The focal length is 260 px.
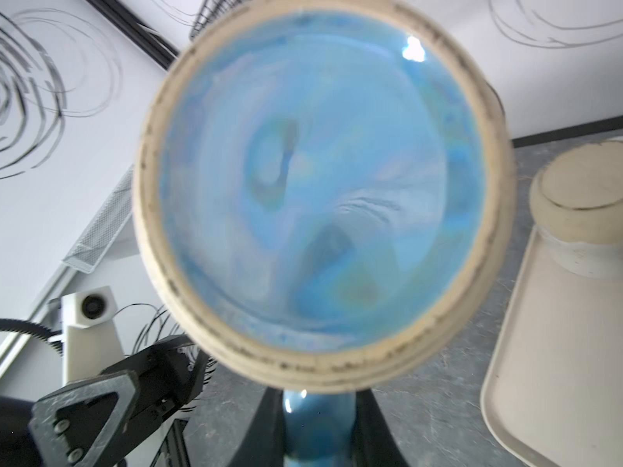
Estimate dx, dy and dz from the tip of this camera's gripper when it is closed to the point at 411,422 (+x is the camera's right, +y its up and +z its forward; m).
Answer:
(0.116, -0.157, 0.210)

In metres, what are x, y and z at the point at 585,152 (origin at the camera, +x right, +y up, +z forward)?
(0.238, 0.066, 0.221)

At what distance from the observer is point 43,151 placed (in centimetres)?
54.9

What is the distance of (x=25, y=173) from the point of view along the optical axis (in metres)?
0.535

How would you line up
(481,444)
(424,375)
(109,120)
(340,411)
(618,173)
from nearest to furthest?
(340,411) → (618,173) → (481,444) → (424,375) → (109,120)

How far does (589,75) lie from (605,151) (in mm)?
177

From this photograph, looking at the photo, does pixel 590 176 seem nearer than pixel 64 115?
Yes

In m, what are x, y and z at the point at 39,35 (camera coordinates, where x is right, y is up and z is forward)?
(-0.558, 0.382, 0.544)

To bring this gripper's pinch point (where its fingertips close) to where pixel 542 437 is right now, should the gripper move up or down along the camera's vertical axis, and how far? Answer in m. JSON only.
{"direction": "down", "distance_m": 0.116}

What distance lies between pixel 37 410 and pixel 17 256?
1.719ft

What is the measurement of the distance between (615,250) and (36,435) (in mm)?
458

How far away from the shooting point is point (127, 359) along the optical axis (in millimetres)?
249

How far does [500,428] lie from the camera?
9.55 inches

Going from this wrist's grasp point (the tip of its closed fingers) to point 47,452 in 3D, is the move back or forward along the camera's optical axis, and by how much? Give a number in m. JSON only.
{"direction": "forward", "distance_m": 0.089}

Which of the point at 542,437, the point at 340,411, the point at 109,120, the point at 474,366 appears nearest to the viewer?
the point at 340,411

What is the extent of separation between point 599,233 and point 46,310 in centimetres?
85.3

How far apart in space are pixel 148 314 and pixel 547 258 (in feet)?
2.574

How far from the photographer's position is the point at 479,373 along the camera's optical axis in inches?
11.03

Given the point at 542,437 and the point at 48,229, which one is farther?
the point at 48,229

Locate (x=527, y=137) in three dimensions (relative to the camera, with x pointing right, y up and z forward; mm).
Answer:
(334, 140, 395)

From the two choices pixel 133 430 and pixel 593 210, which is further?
pixel 133 430

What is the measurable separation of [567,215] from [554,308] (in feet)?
0.338

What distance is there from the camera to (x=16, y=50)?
1.726 ft

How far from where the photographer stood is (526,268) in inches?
11.31

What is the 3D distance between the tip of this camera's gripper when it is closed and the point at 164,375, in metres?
0.242

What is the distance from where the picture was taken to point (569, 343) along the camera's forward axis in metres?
0.239

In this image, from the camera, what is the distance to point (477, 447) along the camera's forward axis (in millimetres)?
253
